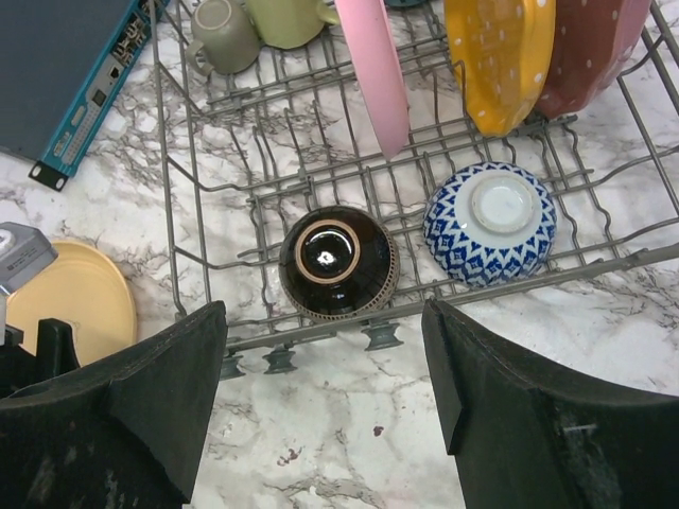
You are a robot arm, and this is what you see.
### Distance of the blue-white bowl at (490, 223) from the lens? Roughly is fine.
33 cm

### Find the distance between the point at (151, 153) and the camera. Roughly is fine.
47 cm

### what is distance of the point at (642, 86) to the camera
Roughly is fine.
40 cm

### Figure out whether the point at (241, 63) or the point at (475, 355) is nearer the camera.
The point at (475, 355)

### distance the blue-white bowl at (490, 223) and the point at (241, 63)
Roughly is fine.
32 cm

### need distance the point at (151, 153) to the point at (642, 86)
Roughly is fine.
52 cm

### Is the distance from the camera to the point at (3, 260) smaller than the distance from the camera to the point at (34, 392)?
No

